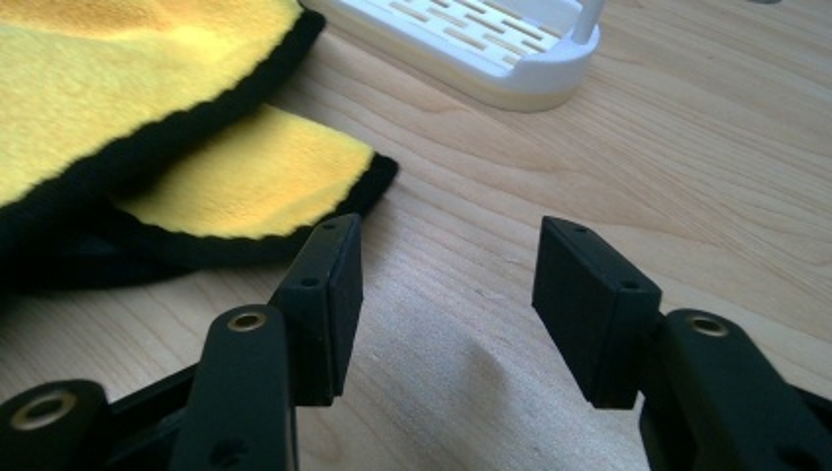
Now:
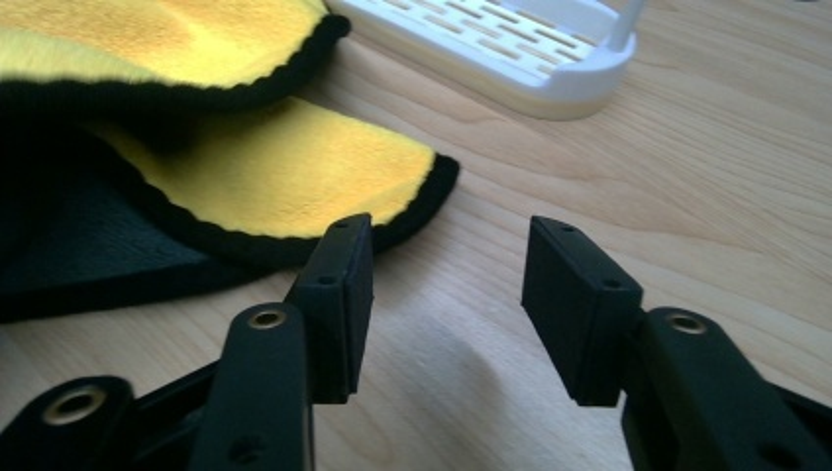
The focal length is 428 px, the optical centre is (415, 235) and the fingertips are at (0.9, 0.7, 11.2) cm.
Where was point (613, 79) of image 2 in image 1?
[577, 71]
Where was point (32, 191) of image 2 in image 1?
out of view
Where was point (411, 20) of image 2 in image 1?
[377, 7]
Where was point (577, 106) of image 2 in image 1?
[542, 98]
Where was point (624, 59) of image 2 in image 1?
[588, 51]
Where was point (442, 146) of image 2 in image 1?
[404, 136]
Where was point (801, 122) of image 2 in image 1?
[757, 119]
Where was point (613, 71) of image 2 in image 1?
[577, 63]
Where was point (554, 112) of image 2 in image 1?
[518, 104]
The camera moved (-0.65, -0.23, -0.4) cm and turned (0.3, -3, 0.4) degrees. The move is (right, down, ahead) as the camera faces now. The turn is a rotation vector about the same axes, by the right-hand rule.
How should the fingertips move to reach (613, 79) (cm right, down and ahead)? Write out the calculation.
In image 1: (577, 71)
Lens distortion: small
Corrected for the turn = (577, 71) rotated by (-0.3, 3, -0.4) degrees = (602, 69)
Shift in x = 602 − 613 = -11 px
Pixels from centre = 602 − 415 = 187 px
Depth = (focal length × move right − pixels from centre × move ahead) / shift = (428 × (-0.65) − 187 × (-0.4)) / (-11) = (-278.2 − (-74.8)) / (-11) = -203.4 / (-11) = 18.5 cm
Right of the camera = (x − centre x) × depth / focal length = (613 − 415) × 18.5 / 428 = 8.6 cm
Down from the camera = (y − centre y) × depth / focal length = (79 − 235) × 18.5 / 428 = -6.7 cm
Offset = (right, down, depth) − fingertips = (8.6, -6.7, 18.5) − (0.9, 0.7, 11.2) = (7.7, -7.4, 7.3) cm
Between the fingers? no
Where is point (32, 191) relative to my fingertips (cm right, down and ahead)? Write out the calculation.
In image 1: out of view, so can't triangulate
Depth ≈ 14.3 cm
Right of the camera = (x − centre x) × depth / focal length = (32 − 415) × 14.3 / 428 = -12.8 cm
Down from the camera = (y − centre y) × depth / focal length = (191 − 235) × 14.3 / 428 = -1.5 cm
Offset = (right, down, depth) − fingertips = (-12.8, -1.5, 14.3) − (0.9, 0.7, 11.2) = (-13.7, -2.2, 3.1) cm
Between the fingers? no
